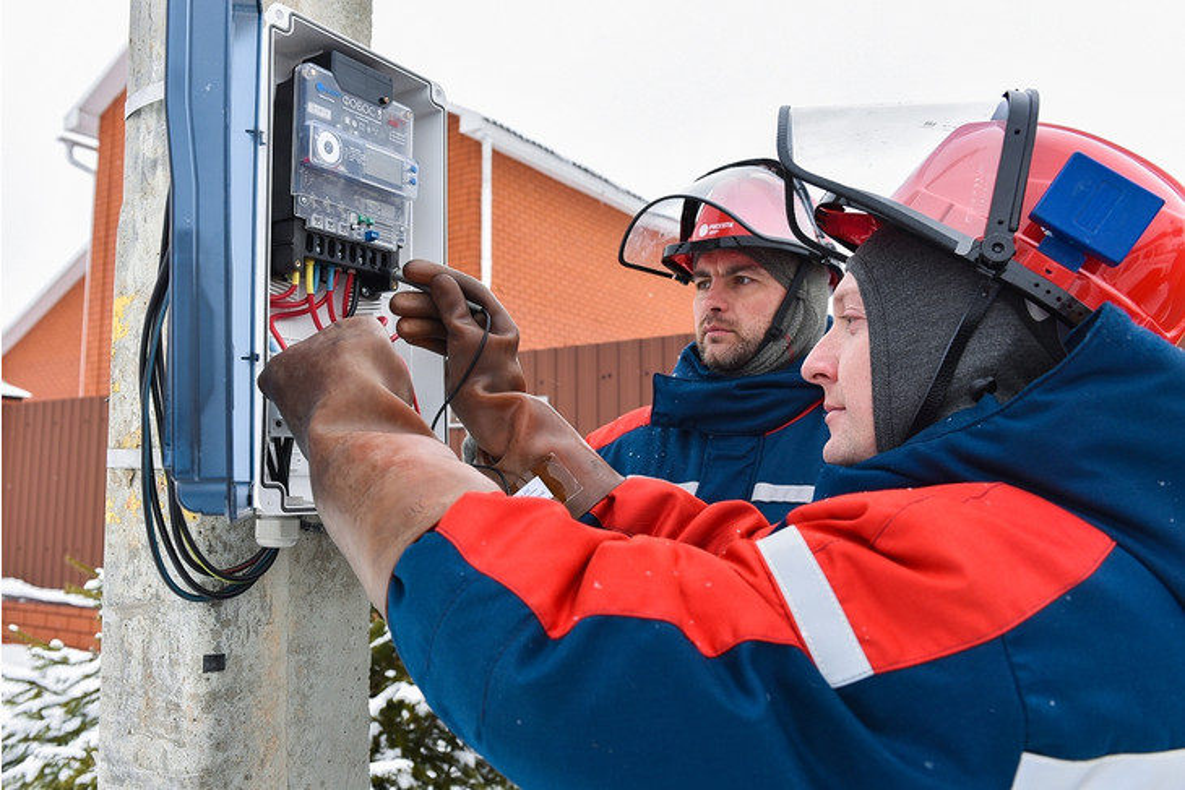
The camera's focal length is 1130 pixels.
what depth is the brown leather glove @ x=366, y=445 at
Looks like 87.2 cm.
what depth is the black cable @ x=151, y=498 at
Looks like 110.4 cm.
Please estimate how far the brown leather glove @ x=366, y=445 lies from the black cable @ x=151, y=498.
I get 35.2 cm.
